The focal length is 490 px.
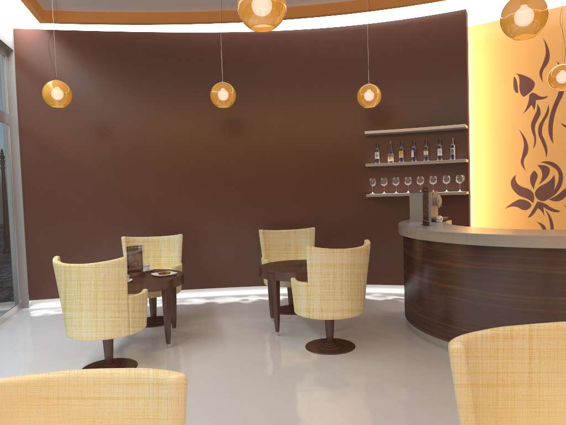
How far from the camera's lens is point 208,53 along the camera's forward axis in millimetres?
7046

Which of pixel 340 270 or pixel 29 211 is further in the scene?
pixel 29 211

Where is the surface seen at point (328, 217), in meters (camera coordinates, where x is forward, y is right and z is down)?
(7.14, 0.66, 0.07)

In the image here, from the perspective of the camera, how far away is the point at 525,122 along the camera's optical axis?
680 centimetres

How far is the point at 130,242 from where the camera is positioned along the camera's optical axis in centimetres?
597

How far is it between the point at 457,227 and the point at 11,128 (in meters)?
5.80

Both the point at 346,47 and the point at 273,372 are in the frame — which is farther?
the point at 346,47

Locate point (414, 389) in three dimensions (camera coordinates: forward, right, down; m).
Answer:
(3.66, 0.98, 1.32)

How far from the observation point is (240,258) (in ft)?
23.7

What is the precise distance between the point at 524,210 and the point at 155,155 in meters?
5.27

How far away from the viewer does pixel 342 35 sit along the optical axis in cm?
698

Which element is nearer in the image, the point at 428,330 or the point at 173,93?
the point at 428,330

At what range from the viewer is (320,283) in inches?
170

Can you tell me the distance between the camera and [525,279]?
3929 mm

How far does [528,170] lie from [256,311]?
4.22 meters

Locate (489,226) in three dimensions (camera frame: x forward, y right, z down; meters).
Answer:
(7.17, 3.02, 0.21)

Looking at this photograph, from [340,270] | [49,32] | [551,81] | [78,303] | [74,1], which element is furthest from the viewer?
[49,32]

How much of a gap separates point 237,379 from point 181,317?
222 cm

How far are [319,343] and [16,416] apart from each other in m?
3.54

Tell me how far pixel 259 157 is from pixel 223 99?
1.69m

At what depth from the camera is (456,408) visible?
3.33m

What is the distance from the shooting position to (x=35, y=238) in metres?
6.77

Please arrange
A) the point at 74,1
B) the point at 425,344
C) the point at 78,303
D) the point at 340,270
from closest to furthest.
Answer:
1. the point at 78,303
2. the point at 340,270
3. the point at 425,344
4. the point at 74,1
